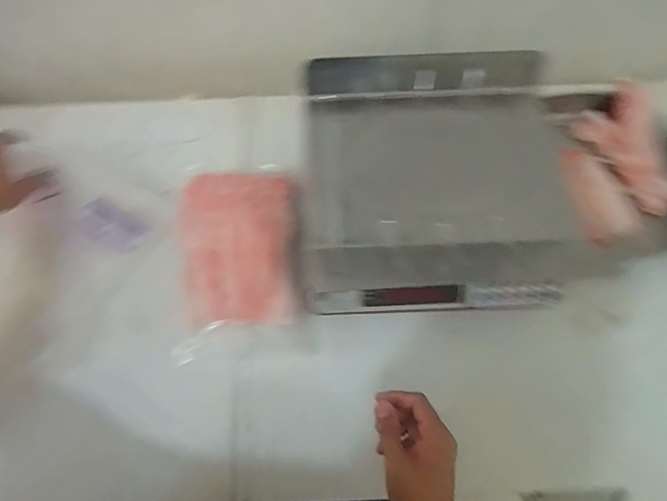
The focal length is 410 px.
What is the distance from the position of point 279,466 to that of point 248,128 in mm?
545

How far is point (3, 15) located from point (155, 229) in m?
0.446

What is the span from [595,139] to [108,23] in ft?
2.913

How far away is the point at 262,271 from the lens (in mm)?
558

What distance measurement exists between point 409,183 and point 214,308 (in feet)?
1.032

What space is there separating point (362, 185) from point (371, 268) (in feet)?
0.387

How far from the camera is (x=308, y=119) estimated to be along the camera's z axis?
0.615 meters

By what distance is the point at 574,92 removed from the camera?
2.378 ft

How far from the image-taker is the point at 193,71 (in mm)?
882

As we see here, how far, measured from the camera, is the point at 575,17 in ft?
2.419

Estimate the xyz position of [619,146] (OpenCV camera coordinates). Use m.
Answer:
(0.475, -0.174, 0.698)

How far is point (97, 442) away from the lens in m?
0.504

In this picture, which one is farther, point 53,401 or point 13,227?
point 13,227

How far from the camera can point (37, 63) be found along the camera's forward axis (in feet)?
2.397

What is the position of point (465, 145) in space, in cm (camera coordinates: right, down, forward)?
(18.6, -14.9, 58.5)

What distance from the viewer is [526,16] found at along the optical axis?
2.397 ft

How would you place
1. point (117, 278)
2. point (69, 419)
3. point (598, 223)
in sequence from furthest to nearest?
point (598, 223)
point (117, 278)
point (69, 419)

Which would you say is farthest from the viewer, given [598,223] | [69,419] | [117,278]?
[598,223]

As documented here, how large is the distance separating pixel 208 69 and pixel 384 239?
627 millimetres

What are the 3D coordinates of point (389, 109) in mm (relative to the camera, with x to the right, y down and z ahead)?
(80, -205, 596)

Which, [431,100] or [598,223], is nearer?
[431,100]

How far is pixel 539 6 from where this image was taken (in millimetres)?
717

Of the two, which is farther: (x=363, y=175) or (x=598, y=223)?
(x=598, y=223)
